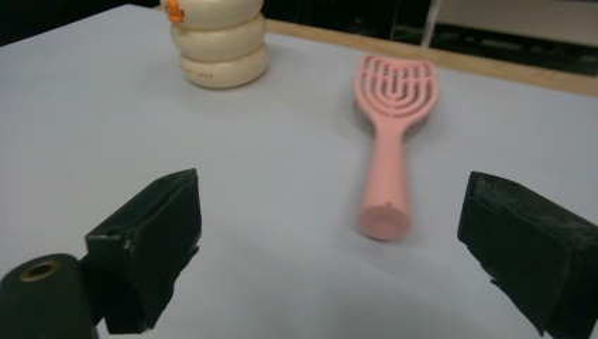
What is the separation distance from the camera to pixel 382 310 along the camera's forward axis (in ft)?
0.55

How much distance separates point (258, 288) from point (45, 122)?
290 millimetres

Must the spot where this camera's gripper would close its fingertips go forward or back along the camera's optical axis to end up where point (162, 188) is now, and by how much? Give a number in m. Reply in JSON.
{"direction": "back", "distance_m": 0.035}

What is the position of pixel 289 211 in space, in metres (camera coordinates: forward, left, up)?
(0.219, 0.006, -0.030)

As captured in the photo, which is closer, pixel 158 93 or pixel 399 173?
pixel 399 173

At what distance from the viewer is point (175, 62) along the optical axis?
39.4 cm

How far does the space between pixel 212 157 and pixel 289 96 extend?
11.4 cm

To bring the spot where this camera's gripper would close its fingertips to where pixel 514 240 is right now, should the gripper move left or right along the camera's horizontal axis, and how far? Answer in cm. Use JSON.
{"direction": "right", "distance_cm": 4.2}

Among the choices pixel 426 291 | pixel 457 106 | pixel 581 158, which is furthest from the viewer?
pixel 457 106

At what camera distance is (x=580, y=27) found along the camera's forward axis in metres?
1.26

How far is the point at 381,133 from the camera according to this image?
242mm

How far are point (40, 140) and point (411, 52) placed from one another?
0.46 meters

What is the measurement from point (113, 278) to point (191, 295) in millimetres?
128

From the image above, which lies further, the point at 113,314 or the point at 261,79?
the point at 261,79

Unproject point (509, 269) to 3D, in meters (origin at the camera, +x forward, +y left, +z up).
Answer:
(0.074, -0.051, -0.024)

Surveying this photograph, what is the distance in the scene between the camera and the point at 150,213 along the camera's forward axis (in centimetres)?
6.8

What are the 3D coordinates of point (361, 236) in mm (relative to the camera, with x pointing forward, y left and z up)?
(202, -42, -44)

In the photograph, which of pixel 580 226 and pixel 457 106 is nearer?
pixel 580 226

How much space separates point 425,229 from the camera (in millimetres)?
204

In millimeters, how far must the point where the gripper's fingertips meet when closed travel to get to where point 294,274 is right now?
92

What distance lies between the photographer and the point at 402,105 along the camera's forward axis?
0.859ft

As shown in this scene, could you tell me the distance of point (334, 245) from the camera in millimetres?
198

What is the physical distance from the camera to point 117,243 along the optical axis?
0.195 ft

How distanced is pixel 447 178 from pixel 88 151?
1.003 feet

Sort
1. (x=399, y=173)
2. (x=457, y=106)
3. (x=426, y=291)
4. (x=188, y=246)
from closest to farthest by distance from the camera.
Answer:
(x=188, y=246), (x=426, y=291), (x=399, y=173), (x=457, y=106)

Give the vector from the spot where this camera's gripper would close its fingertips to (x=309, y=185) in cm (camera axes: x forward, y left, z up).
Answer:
(12.3, 0.0, -0.6)

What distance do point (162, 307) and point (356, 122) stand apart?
0.25 m
